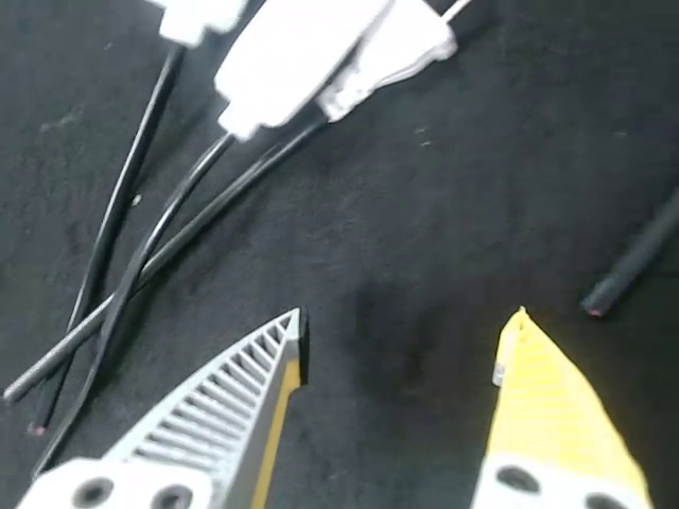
Need depth of the black tabletop at <447, 192> from the camera. Answer: 140 mm.
Need depth of point <403, 224> from the camera. Answer: 142 mm.
Need depth of point <253, 421> from the camera. Answer: 89 mm.
